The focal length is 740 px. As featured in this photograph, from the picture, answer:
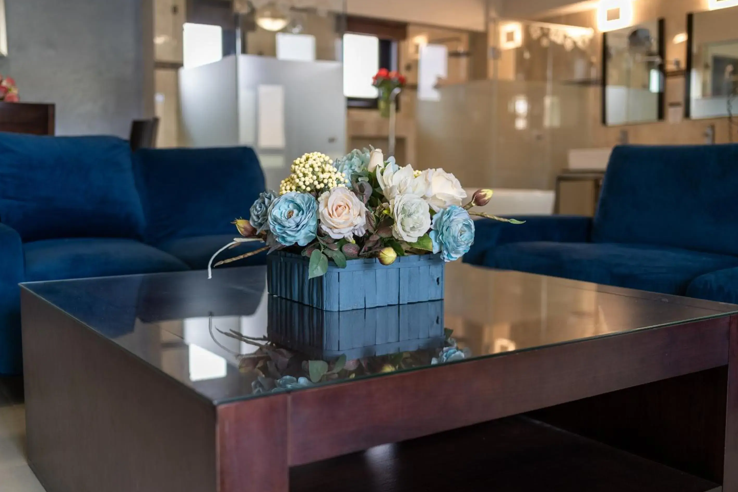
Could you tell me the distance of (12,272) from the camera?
209 centimetres

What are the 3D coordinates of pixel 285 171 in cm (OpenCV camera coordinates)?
(-65, -58, 569)

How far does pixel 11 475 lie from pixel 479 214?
3.94ft

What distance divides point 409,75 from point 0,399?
602 centimetres

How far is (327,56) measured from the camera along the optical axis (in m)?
5.56

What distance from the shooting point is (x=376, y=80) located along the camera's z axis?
261 inches

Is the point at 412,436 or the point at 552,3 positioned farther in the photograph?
the point at 552,3

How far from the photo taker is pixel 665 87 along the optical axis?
6.19 metres

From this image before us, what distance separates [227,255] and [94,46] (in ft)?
14.4

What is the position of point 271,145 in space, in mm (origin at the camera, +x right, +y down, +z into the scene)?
(-737, -752, 5521)

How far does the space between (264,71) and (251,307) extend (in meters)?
4.17

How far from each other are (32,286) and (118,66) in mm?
5165

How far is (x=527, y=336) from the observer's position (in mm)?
1171

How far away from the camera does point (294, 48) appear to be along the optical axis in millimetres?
5461

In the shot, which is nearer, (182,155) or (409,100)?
(182,155)

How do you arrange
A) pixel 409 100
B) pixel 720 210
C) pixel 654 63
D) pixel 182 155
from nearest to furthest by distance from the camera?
pixel 720 210, pixel 182 155, pixel 654 63, pixel 409 100

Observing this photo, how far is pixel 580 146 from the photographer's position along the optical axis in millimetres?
6880

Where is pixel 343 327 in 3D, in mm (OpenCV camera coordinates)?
(-42, 137, 1236)

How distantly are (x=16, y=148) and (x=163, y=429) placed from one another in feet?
7.11

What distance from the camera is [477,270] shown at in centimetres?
204

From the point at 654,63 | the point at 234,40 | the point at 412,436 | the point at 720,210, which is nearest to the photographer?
the point at 412,436

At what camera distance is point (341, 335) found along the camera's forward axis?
3.87ft

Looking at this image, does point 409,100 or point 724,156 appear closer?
point 724,156
